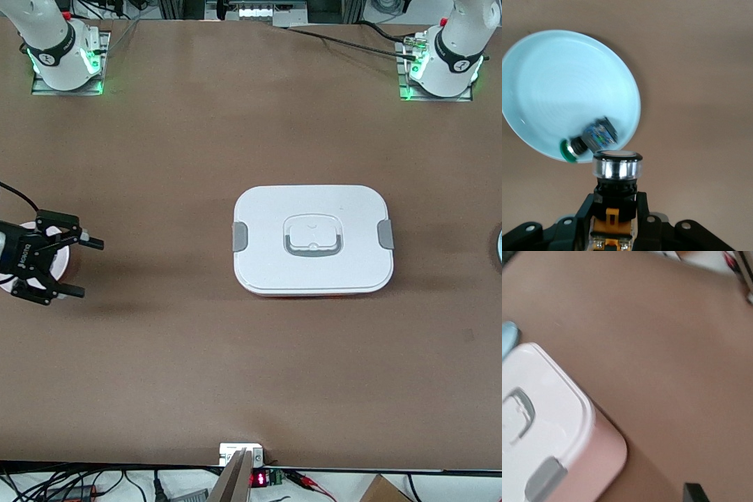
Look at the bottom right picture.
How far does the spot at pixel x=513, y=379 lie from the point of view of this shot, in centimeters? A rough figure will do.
61

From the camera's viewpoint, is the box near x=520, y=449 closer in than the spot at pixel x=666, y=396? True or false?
true

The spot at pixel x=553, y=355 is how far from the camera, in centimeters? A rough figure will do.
86

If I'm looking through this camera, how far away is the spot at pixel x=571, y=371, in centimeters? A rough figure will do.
78

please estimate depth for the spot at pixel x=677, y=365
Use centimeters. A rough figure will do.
61

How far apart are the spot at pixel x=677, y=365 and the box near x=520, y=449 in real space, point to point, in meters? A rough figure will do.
0.31

